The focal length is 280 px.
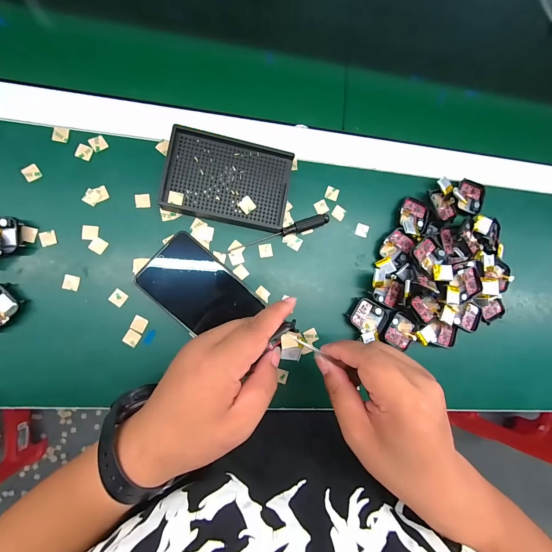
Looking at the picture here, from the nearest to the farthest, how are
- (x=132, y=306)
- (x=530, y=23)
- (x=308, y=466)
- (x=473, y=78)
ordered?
(x=308, y=466), (x=132, y=306), (x=530, y=23), (x=473, y=78)

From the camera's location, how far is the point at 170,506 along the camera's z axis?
0.202 meters

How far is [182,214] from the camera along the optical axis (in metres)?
0.315

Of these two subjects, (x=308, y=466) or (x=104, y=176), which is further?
(x=104, y=176)

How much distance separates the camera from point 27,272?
28.7cm

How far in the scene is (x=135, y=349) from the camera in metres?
0.301

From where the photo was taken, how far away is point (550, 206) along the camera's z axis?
0.389 meters

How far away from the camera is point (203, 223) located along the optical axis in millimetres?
319

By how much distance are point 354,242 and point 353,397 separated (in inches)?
7.54

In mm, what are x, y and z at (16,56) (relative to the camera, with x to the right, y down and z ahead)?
(-299, -254, 311)

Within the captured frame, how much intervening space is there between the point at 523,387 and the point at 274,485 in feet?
1.230

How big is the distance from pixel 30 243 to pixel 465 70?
1417 millimetres

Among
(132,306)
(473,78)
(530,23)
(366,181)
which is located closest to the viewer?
(132,306)

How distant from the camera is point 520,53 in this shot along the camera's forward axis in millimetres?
910

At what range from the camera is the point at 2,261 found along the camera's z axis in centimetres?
28.4

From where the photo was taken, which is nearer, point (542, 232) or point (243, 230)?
point (243, 230)

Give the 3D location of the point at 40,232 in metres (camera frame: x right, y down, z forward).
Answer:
(-0.252, -0.048, 0.291)

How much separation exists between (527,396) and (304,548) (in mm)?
383

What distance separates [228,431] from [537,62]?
53.63 inches

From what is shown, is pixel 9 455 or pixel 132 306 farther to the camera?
pixel 9 455

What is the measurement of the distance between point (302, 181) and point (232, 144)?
93 millimetres

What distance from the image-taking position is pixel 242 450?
0.259m

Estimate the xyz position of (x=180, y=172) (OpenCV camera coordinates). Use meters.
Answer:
(-0.106, -0.115, 0.302)
